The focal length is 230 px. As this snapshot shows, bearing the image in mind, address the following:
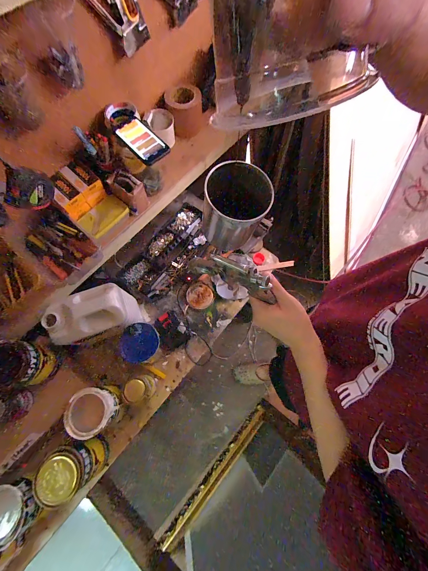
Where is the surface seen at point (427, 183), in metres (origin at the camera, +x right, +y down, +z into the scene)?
(1.735, -0.829, 1.888)

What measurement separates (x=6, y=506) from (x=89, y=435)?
20.1 cm

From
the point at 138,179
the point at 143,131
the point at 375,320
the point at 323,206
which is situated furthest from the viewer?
the point at 323,206

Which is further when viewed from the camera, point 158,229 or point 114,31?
point 158,229

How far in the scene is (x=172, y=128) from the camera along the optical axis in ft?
2.44

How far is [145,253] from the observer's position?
76.8 cm

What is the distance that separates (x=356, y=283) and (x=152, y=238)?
615 millimetres

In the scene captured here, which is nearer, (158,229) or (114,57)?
(114,57)

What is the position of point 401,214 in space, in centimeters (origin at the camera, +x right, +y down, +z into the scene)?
(138.7, -52.5, 171.1)

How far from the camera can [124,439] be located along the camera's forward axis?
634 mm

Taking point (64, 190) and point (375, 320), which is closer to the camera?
point (375, 320)

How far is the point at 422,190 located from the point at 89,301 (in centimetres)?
233.0

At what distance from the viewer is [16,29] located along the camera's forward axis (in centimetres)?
41.4

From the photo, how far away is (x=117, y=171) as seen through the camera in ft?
2.06

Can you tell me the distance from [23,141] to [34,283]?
335mm

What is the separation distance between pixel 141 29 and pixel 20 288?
2.279ft

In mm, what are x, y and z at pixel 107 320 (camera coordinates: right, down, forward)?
(-245, 81, 530)

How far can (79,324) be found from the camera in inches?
19.93

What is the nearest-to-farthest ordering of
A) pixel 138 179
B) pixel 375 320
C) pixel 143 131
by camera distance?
pixel 375 320
pixel 143 131
pixel 138 179

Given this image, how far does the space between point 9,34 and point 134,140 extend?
0.813 ft

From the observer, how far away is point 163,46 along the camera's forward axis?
0.58 m

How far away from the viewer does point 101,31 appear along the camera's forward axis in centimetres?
50.8

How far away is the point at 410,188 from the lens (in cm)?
175.1
